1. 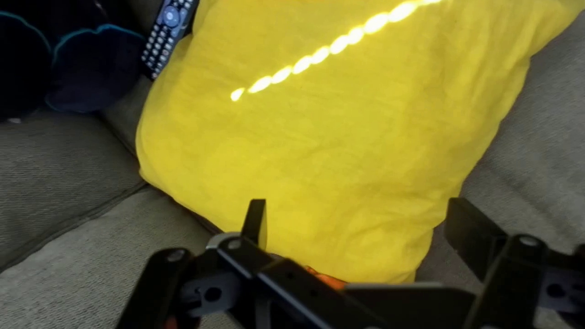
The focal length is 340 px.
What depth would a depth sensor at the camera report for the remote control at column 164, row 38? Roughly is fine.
About 47 centimetres
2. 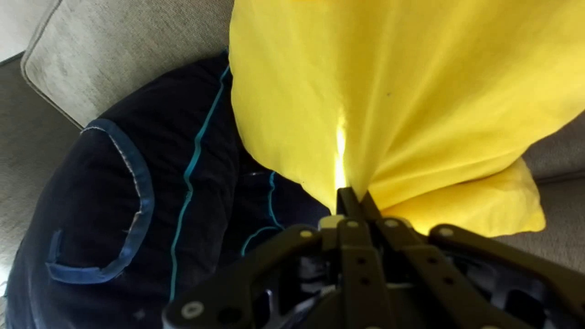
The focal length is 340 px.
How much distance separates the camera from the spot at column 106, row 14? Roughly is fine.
About 49 centimetres
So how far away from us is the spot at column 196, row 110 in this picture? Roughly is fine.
About 42 centimetres
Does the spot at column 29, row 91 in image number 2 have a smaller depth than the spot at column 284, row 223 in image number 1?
No
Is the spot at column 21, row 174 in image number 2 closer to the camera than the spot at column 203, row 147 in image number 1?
No
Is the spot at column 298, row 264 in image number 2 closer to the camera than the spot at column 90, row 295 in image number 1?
Yes
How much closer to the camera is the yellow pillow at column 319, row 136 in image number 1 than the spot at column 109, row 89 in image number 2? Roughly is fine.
25 centimetres
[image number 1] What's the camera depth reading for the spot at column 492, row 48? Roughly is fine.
About 31 centimetres
